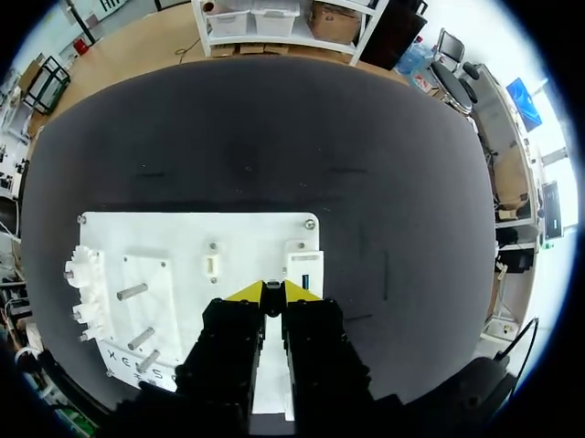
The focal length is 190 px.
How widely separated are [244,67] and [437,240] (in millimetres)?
349

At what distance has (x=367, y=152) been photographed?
0.654 ft

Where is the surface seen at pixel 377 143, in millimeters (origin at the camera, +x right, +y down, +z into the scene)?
(115, -84, 203)

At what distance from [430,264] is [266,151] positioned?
249 millimetres

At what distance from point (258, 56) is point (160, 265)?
0.948 feet

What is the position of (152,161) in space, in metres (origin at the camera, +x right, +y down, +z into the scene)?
(-0.144, -0.058, 0.175)

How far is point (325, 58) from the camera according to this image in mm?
1015

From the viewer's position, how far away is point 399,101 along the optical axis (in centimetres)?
21.9

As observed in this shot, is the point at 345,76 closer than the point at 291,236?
No

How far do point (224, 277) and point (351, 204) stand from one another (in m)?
0.142

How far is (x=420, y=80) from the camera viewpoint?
36.59 inches

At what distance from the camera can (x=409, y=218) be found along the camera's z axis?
0.196 meters

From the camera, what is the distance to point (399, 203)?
0.196 metres

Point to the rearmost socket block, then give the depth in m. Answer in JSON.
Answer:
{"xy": [306, 265], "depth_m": 0.149}

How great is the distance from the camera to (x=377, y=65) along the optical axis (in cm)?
103.7

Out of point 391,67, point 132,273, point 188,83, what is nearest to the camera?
point 132,273

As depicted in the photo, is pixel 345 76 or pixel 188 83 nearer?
pixel 188 83

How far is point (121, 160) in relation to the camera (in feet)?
0.559
